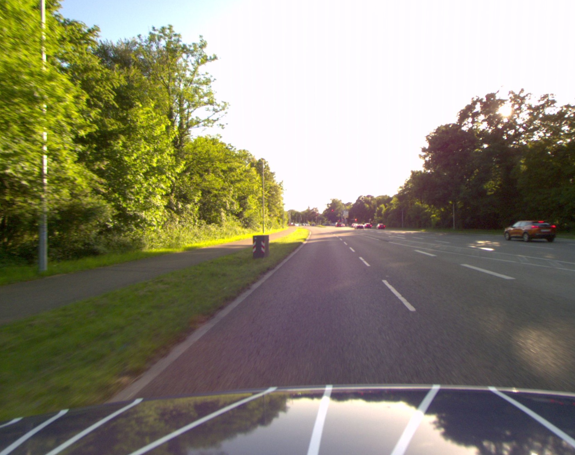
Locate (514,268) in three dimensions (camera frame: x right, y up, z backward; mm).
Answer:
(7796, -1406, -9866)

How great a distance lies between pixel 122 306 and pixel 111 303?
0.89 ft

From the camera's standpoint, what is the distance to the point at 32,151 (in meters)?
9.78

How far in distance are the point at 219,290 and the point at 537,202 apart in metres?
36.4

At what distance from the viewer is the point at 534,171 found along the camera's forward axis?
32.1m

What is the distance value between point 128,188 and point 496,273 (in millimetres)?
14679

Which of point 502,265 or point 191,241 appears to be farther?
point 191,241

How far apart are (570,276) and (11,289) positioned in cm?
1487

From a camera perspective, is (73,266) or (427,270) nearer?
(427,270)

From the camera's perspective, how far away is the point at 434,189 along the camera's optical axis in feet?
132

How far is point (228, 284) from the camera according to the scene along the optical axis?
362 inches

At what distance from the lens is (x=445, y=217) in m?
58.4

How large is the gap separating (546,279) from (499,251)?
26.9 ft

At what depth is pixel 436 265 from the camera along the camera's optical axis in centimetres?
1124

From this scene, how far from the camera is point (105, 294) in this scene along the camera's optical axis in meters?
8.49

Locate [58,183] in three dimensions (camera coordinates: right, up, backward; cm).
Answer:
(-643, 127, -1009)

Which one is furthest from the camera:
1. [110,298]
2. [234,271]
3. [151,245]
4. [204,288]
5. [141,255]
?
[151,245]

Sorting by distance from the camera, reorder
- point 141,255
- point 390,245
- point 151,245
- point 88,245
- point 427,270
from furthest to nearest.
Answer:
point 390,245 > point 151,245 > point 141,255 > point 88,245 > point 427,270

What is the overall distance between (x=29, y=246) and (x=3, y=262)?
1.64 m

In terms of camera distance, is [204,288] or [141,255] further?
[141,255]

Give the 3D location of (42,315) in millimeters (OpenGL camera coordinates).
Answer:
(-4592, -1677, -6777)

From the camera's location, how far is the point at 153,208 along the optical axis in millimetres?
19225

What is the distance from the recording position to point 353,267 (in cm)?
1176
